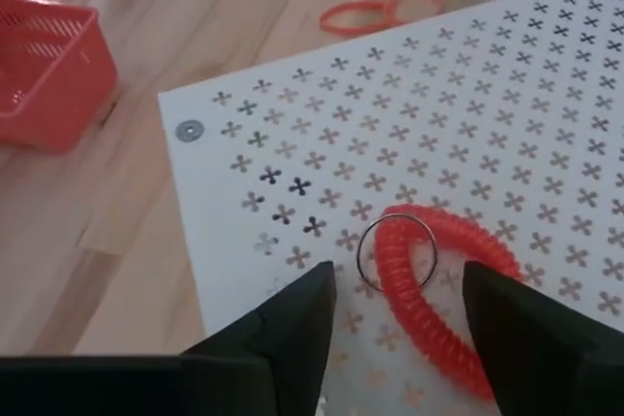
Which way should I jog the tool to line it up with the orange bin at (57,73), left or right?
Left.
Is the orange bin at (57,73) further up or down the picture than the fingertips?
Up.
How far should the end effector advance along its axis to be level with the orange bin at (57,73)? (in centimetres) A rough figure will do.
19 centimetres.
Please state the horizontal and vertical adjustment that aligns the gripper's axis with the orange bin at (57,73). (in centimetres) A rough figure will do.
Left by 23 centimetres / up by 6 centimetres.
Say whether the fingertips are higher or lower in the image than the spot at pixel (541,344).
Higher.
